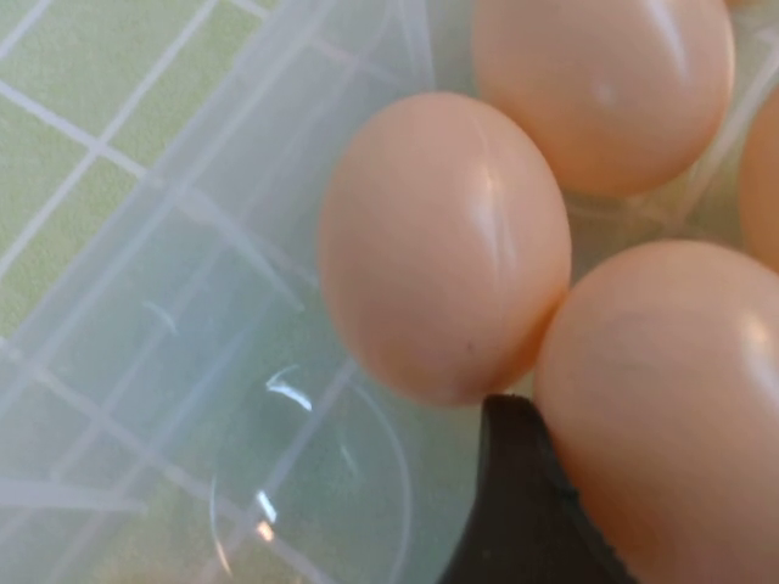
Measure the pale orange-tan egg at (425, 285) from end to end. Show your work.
Real span ≈ 4.6 cm
Edges: (381, 380), (504, 116)
Span in pixels = √((504 − 381)² + (380 − 116)²) = 291 px
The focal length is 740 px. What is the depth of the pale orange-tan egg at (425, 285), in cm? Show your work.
Depth = focal length × real span ÷ span in pixels = 740 × 4.6 ÷ 291 = 11.7 cm
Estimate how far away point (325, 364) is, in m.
0.153
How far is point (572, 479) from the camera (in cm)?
10.1
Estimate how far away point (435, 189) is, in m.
0.109
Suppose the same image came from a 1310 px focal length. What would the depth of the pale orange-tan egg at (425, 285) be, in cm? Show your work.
Depth = focal length × real span ÷ span in pixels = 1310 × 4.6 ÷ 291 = 20.7 cm
